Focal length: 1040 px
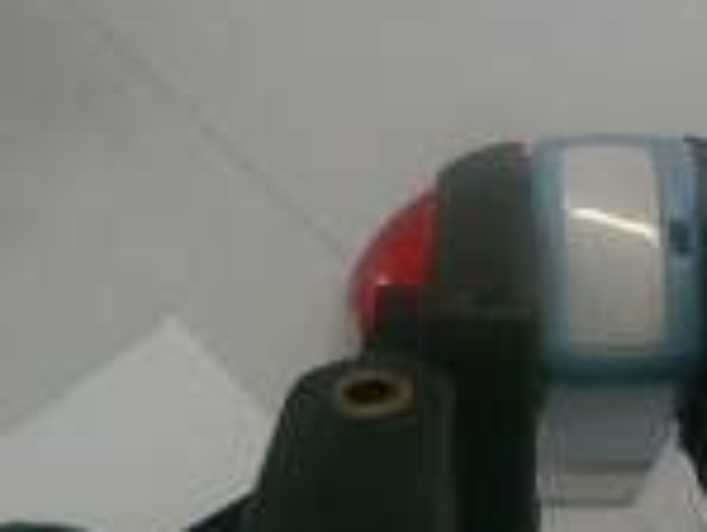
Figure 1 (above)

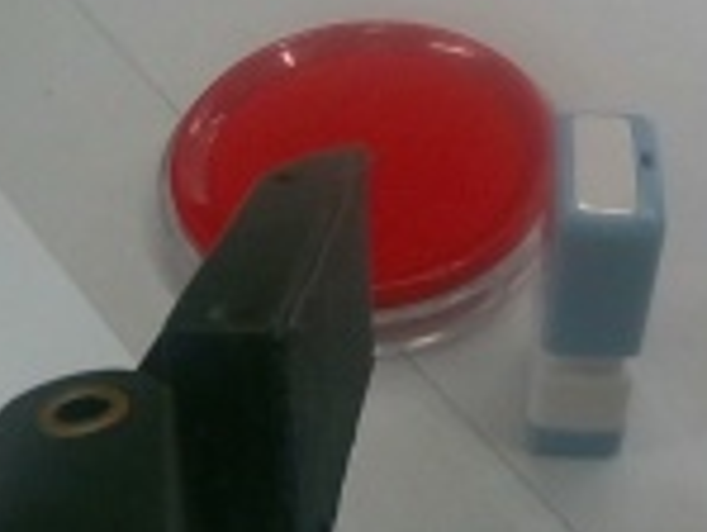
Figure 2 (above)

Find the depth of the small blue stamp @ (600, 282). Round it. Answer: 14 centimetres
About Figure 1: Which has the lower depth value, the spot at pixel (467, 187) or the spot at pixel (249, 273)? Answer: The spot at pixel (467, 187)
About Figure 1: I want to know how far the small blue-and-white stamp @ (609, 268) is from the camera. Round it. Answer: 9 centimetres
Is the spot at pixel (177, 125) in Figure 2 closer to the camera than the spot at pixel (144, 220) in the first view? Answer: Yes
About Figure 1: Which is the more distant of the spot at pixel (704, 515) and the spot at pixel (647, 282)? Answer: The spot at pixel (704, 515)
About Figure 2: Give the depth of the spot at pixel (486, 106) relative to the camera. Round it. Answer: 21 centimetres
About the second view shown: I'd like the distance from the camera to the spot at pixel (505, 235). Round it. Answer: 19 centimetres
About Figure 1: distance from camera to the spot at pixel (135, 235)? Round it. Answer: 28 centimetres
